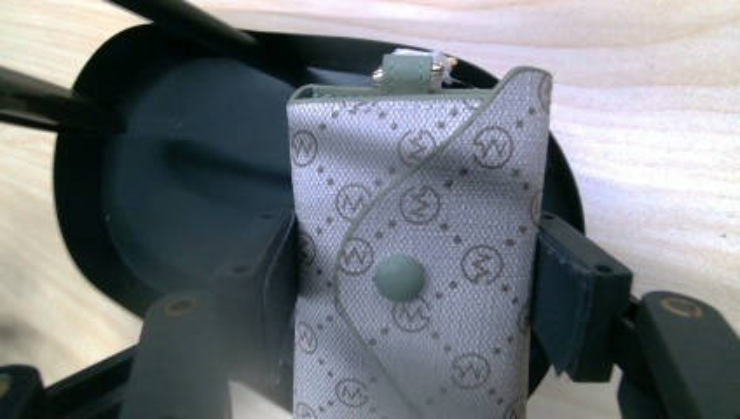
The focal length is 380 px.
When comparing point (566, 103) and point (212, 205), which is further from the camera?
point (212, 205)

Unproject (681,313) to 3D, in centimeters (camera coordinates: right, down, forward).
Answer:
(5.0, 1.7, 6.0)

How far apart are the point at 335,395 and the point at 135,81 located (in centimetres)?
24.6

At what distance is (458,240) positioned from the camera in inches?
2.74

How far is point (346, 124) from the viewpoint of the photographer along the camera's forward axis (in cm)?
7.4

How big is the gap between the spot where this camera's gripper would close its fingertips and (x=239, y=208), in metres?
0.12

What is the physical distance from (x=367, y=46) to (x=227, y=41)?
2.18 inches

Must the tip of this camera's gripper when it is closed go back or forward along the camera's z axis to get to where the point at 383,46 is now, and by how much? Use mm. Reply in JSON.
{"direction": "forward", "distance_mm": 32}

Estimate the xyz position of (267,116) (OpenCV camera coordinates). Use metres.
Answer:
(-0.053, -0.049, 0.199)

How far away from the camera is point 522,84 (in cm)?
6.4

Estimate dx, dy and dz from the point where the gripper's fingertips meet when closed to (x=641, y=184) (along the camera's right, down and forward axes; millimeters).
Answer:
(87, -15, 20)

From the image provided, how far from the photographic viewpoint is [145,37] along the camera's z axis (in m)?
0.21

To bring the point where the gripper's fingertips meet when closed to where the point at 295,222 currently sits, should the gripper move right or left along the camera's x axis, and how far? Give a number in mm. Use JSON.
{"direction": "left", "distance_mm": 25}

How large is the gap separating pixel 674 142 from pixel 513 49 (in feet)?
0.22

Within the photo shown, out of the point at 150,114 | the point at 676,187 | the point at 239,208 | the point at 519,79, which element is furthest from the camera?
the point at 150,114

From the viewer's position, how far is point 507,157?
6.6cm

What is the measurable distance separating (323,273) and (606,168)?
11.5 cm

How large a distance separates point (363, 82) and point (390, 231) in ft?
0.40

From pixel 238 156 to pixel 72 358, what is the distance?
0.21m

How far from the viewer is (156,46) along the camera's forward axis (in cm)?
22.1

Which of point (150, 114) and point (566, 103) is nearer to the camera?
point (566, 103)

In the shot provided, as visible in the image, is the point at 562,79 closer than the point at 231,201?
Yes

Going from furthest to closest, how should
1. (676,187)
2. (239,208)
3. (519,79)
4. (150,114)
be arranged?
(150,114) > (239,208) > (676,187) > (519,79)

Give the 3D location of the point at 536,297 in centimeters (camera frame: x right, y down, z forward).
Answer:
(3.5, 1.9, 7.9)

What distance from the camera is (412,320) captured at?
0.241 ft

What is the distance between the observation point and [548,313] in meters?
0.07

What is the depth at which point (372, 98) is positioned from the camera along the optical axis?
7.4 centimetres
